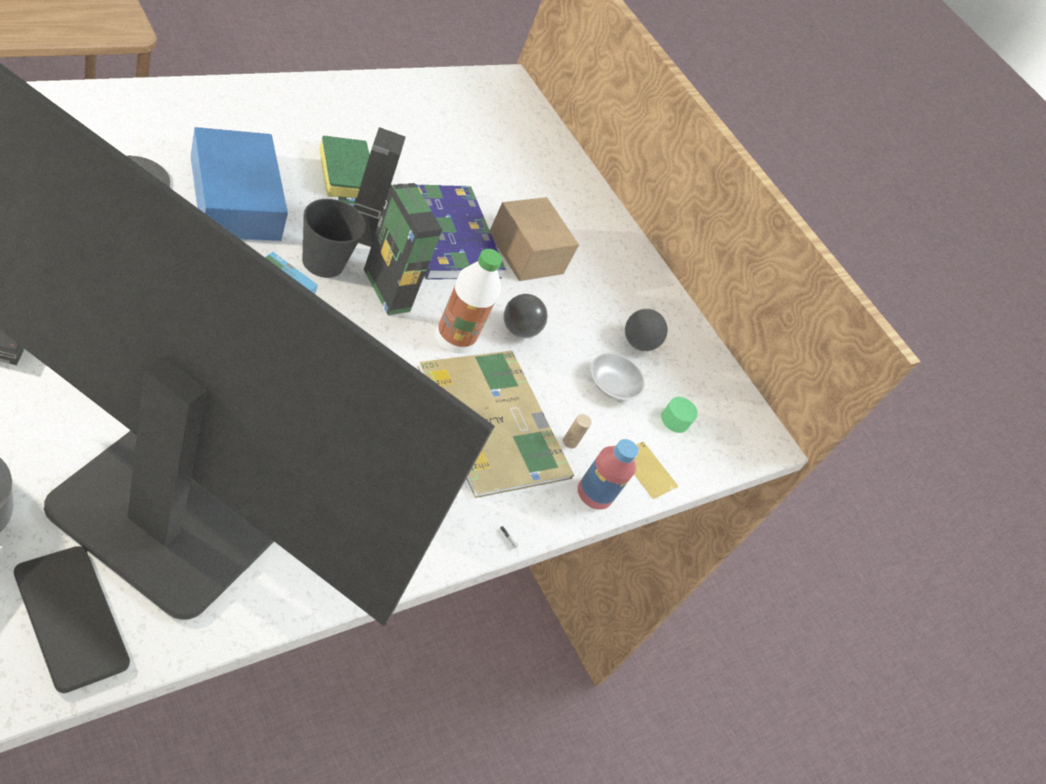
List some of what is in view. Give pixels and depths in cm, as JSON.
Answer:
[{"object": "phone", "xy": [71, 618], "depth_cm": 108.4}, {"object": "box", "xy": [533, 239], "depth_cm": 161.0}]

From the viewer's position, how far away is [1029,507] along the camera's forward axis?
3.118 metres

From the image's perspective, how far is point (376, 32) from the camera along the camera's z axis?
3.470 meters

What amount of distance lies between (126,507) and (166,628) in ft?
0.496

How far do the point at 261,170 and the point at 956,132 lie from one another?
379.9cm

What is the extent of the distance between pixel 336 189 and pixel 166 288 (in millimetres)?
713

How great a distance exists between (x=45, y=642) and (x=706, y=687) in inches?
63.94

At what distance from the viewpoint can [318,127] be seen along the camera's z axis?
67.24 inches

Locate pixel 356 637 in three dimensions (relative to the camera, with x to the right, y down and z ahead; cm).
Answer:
(-34.1, 50.4, 213.8)

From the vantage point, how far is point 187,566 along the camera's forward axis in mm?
1160

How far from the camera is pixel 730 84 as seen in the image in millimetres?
4065

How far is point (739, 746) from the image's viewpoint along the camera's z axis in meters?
2.285

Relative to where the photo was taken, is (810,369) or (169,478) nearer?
(169,478)

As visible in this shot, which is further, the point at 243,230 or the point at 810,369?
the point at 810,369

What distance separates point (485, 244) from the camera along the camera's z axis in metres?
1.641

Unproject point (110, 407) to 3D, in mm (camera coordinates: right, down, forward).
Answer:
(-437, 16, 1104)

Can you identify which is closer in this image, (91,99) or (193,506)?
(193,506)

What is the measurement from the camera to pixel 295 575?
3.966ft
